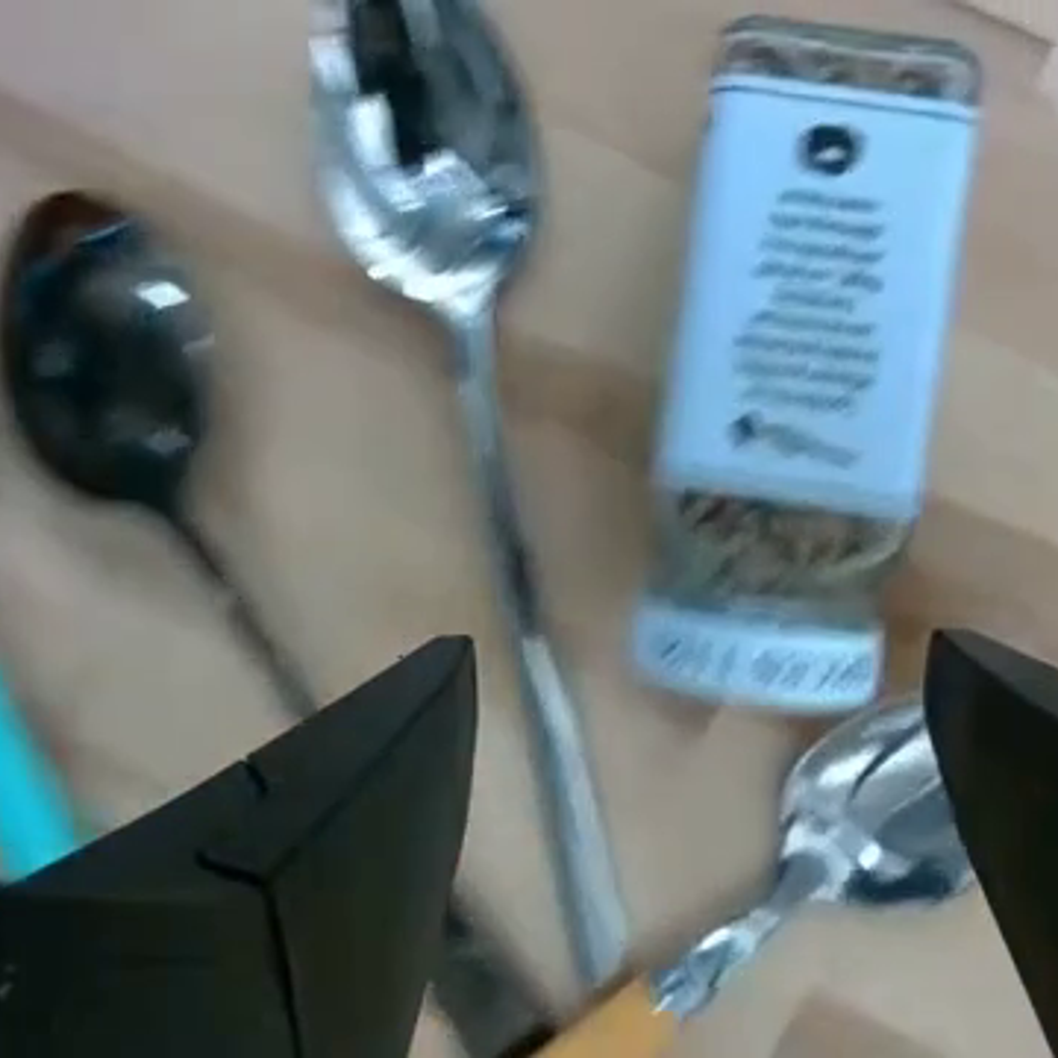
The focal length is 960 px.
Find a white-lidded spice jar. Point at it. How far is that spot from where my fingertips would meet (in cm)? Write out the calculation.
Where the fingertips would meet: at (728, 688), depth ≈ 10.9 cm
White-lidded spice jar: at (844, 104), depth ≈ 14.5 cm
Ahead = object depth − fingertip depth = 14.5 − 10.9 = 3.6 cm
Right of the fingertips ≈ 2.1 cm
Down from the fingertips ≈ -8.2 cm
Straight-line distance = √(ahead² + right² + down²) = √(3.6² + 2.1² + (-8.2)²) = 9.2 cm
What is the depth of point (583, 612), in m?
0.193
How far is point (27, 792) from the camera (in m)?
0.193
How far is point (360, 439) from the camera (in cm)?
19.3
